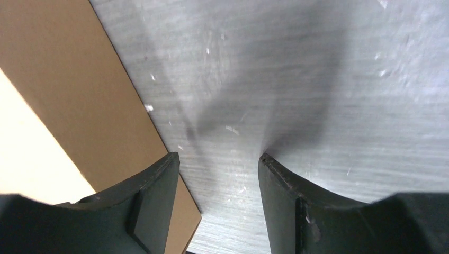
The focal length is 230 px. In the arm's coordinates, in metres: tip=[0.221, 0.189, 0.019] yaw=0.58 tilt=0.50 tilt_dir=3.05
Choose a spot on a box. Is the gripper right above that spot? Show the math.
Box: pixel (86, 130)
Where the gripper would land: (223, 147)
Gap right in the picture ≈ -0.062 m
Gap up in the picture ≈ 0.028 m
Picture right, in the arm's axes = (cos(yaw), sin(yaw)) = (cos(0.58), sin(0.58)) = (0.836, 0.548)
Picture up, in the arm's axes = (-sin(yaw), cos(yaw)) = (-0.548, 0.836)
Move = gap right · picture right + gap up · picture up = -0.062 · (0.836, 0.548) + 0.028 · (-0.548, 0.836) = (-0.067, -0.011) m
Target = tip + move = (0.221, 0.189) + (-0.067, -0.011) = (0.154, 0.178) m
Length of the move = √((-0.067)² + (-0.011)²) = 0.068 m
Lined up (within 0.02 m)? 0.068 ≥ 0.02, so no
